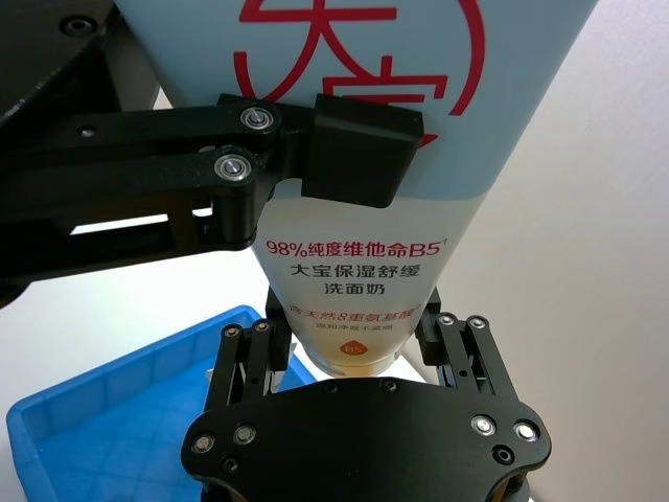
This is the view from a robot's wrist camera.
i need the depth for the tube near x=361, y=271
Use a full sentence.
From the lens, the tube near x=361, y=271 is about 4.7 inches away.
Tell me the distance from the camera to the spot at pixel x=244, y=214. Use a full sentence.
The picture puts the spot at pixel x=244, y=214 at a depth of 3.0 inches.
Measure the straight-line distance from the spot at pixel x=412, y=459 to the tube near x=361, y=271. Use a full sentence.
The real-world distance between the spot at pixel x=412, y=459 and the tube near x=361, y=271 is approximately 2.0 inches.
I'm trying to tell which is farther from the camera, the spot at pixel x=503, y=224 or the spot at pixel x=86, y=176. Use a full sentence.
Seen from the camera, of the spot at pixel x=503, y=224 and the spot at pixel x=86, y=176 the further one is the spot at pixel x=503, y=224.
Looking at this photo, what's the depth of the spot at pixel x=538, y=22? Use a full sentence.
Looking through the camera, the spot at pixel x=538, y=22 is about 2.5 inches away.
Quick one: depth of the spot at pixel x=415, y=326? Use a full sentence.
Seen from the camera, the spot at pixel x=415, y=326 lies at a depth of 6.3 inches.
